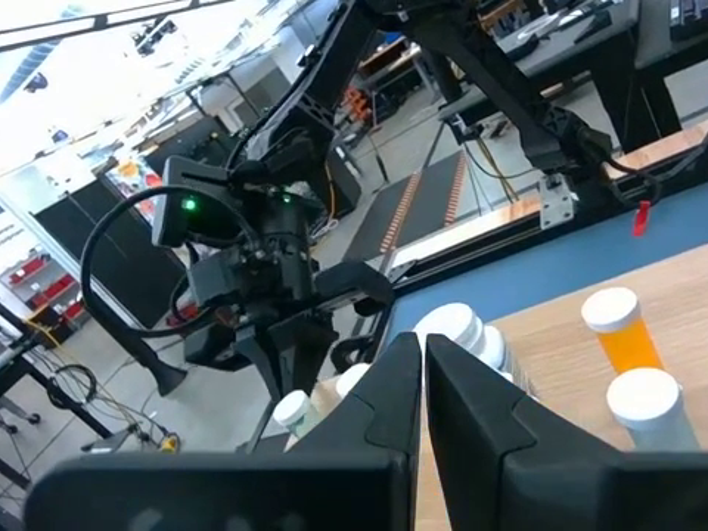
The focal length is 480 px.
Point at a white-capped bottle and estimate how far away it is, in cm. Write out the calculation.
Position in the image: (645, 391)
Opposite edges: (620, 423), (682, 403)
Size in the image = √((682 − 620)² + (423 − 403)²) = 65 px
Physical size ≈ 2.3 cm
Depth = focal length × physical size ÷ size in the image = 480 × 2.3 ÷ 65 = 17.0 cm
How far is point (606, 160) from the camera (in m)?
0.640
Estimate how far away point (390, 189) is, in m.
4.483
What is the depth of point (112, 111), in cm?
459.0
